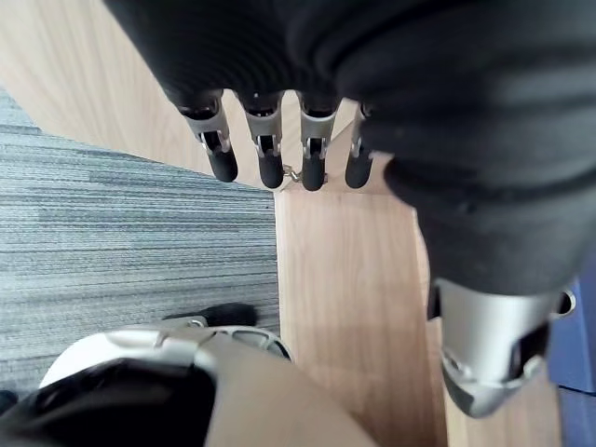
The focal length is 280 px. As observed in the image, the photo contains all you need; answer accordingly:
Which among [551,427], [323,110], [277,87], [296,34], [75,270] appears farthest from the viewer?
[75,270]

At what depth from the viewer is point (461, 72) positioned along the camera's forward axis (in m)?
0.040

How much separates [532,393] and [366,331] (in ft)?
1.303

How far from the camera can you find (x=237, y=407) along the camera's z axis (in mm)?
112

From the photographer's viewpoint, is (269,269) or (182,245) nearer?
(182,245)

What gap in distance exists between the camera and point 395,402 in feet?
2.057

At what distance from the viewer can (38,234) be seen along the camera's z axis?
0.493 metres

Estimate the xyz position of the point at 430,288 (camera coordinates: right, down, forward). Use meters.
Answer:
(0.030, 0.014, 0.068)

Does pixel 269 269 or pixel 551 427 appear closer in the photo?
pixel 551 427

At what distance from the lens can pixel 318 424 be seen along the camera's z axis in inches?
4.53

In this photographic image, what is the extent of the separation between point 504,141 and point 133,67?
37.1 cm

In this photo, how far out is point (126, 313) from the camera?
0.525m

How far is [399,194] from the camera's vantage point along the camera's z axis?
0.198 ft

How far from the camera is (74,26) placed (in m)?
0.253

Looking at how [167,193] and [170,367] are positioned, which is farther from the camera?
[167,193]

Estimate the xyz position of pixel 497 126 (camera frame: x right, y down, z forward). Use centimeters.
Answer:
(2.7, -1.5, 4.0)

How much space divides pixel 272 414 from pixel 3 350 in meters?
0.603

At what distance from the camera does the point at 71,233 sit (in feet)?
1.679

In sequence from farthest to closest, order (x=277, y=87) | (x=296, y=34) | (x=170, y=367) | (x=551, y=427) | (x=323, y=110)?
(x=551, y=427)
(x=170, y=367)
(x=323, y=110)
(x=277, y=87)
(x=296, y=34)

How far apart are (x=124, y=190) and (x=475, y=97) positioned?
642 millimetres

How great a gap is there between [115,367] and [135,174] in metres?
0.527

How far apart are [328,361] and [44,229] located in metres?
0.586

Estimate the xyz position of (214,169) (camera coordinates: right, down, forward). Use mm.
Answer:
(-50, -34, 155)
